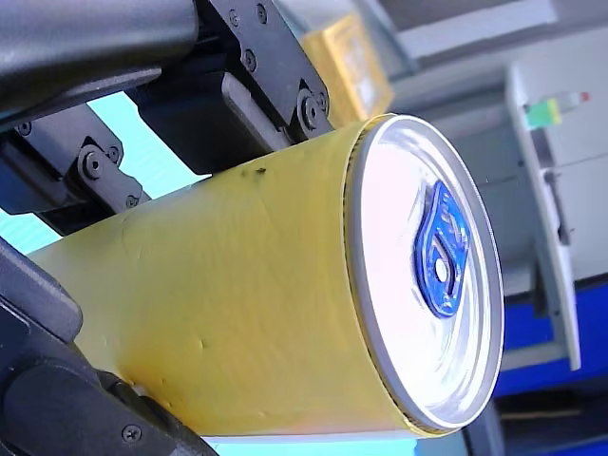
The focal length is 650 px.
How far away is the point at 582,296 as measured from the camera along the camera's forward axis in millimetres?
2100

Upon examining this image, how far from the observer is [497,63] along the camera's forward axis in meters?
2.001

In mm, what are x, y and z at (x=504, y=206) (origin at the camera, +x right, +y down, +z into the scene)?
(835, -174, 2131)

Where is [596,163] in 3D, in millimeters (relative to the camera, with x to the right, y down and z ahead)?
(1163, -327, 1961)

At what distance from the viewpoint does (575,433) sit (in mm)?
2419

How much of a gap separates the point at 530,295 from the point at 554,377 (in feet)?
1.248

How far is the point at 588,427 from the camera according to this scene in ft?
7.849

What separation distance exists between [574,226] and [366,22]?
103.4cm

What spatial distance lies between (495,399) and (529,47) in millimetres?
1548

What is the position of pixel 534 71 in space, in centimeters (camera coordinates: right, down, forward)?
(92.5, -64.2, 195.8)

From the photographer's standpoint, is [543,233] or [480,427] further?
[480,427]

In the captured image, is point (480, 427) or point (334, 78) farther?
point (480, 427)

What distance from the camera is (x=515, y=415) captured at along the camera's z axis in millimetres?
2603

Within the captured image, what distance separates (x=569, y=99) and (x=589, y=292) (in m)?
0.860

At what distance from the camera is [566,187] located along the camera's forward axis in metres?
2.039

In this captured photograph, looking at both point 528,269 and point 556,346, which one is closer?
point 556,346

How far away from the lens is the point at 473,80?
6.627ft

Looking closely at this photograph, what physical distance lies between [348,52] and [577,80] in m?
0.959

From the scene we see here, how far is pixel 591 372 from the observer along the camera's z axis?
2.192 metres

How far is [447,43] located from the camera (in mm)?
2260

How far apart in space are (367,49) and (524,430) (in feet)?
6.027
